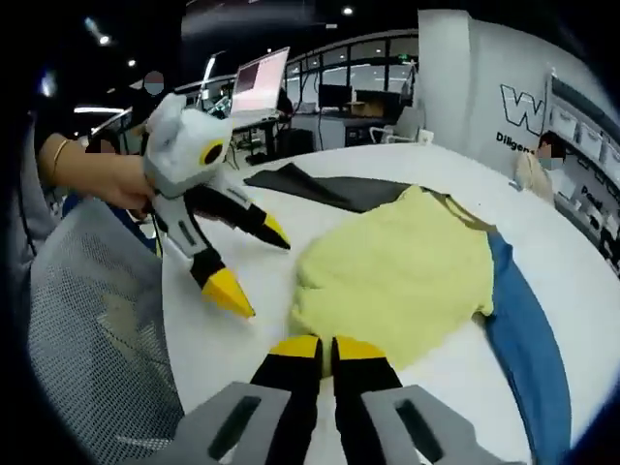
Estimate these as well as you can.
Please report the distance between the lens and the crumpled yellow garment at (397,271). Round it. Looks like 21 centimetres.
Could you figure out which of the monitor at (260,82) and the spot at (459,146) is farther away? The spot at (459,146).
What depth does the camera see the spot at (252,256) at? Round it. The spot at (252,256) sits about 25 centimetres away.
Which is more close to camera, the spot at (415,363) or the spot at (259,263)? The spot at (415,363), by the look of it.
